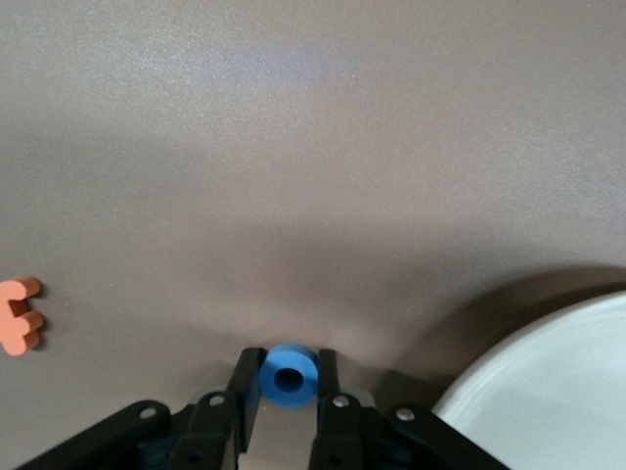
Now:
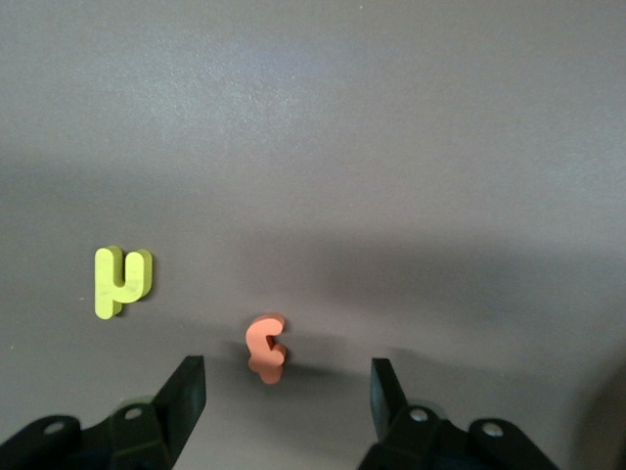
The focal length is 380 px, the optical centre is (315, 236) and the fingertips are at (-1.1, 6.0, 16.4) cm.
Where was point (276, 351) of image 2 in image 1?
[21, 319]
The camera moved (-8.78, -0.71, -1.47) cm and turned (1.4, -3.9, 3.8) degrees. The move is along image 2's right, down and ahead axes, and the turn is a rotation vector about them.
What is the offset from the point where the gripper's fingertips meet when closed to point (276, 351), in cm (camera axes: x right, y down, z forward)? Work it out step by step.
Match in image 1: (21, 319)
Lens distortion: small
Without the rotation = (21, 319) rotated by (-1.4, 3.9, -3.8) degrees = (65, 342)
Parallax in x = 65 - 276 = -211 px
Pixels from centre = 65 - 315 = -250 px
Depth = (focal length * move right - pixels from centre * move ahead) / parallax = (380 * (-8.78) - (-250) * (-1.47)) / (-211) = (-3336.4 - 367.5) / (-211) = -3703.9 / (-211) = 17.6 cm
Right of the camera = (x - centre x) * depth / focal length = (276 - 315) * 17.6 / 380 = -1.8 cm
Down from the camera = (y - centre y) * depth / focal length = (351 - 236) * 17.6 / 380 = 5.3 cm
Offset = (right, down, depth) - fingertips = (-1.8, 5.3, 17.6) - (-1.1, 6.0, 16.4) = (-0.7, -0.7, 1.2) cm
Between the fingers? maybe
